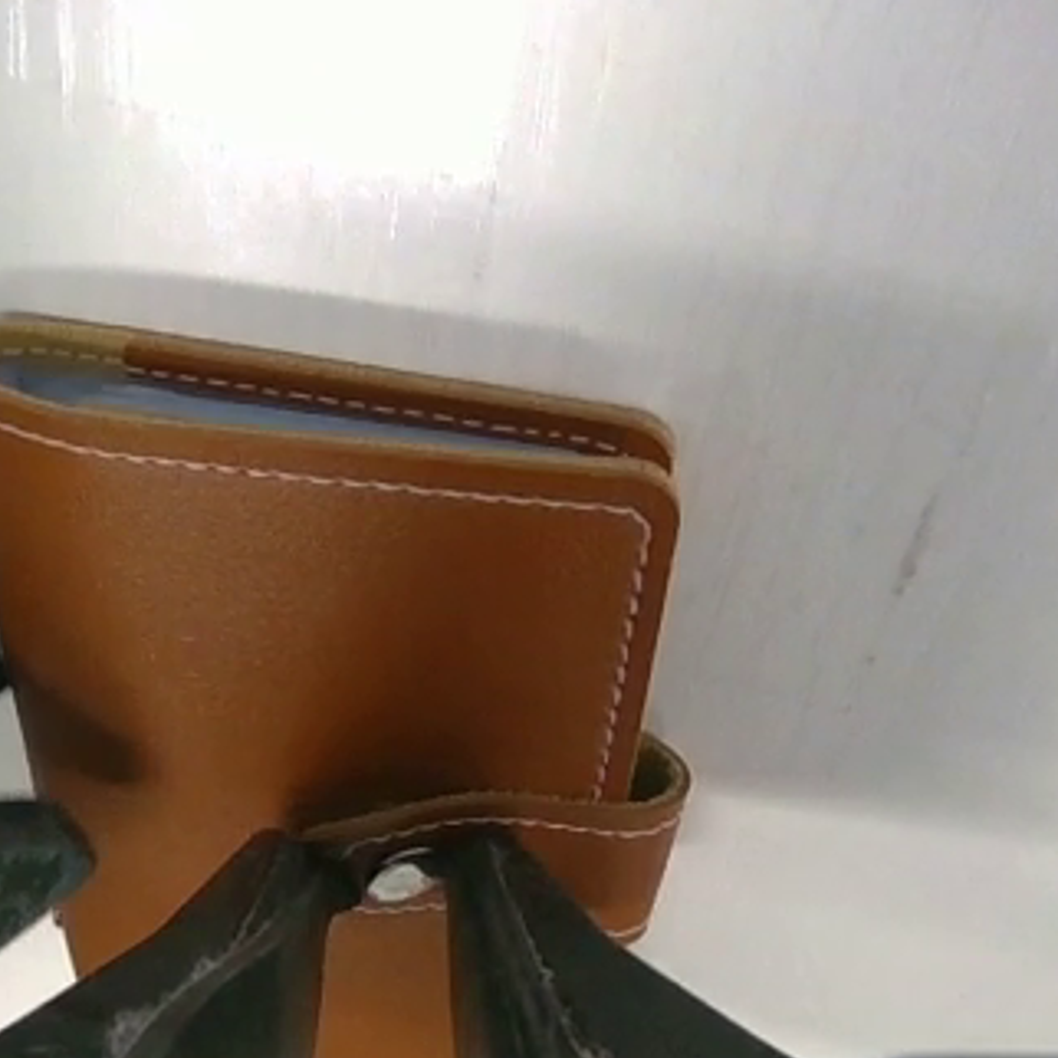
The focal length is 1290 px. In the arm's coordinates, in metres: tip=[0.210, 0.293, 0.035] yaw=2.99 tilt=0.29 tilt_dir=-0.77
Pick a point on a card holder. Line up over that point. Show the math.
Card holder: at (333, 602)
Where the gripper would land: (406, 816)
Error right in the image: about -0.009 m
Error up in the image: about 0.026 m
Image right, in the arm's axes = (cos(yaw), sin(yaw)) = (cos(2.99), sin(2.99)) = (-0.989, 0.151)
Image up, in the arm's axes = (-sin(yaw), cos(yaw)) = (-0.151, -0.989)
Move = error right * image right + error up * image up = -0.009 * (-0.989, 0.151) + 0.026 * (-0.151, -0.989) = (0.005, -0.027) m
Target = tip + move = (0.210, 0.293) + (0.005, -0.027) = (0.215, 0.266) m
Distance to move = sqrt(0.005^2 + (-0.027)^2) = 0.027 m
Already lined up (within 0.02 m)? 0.027 >= 0.02, so no
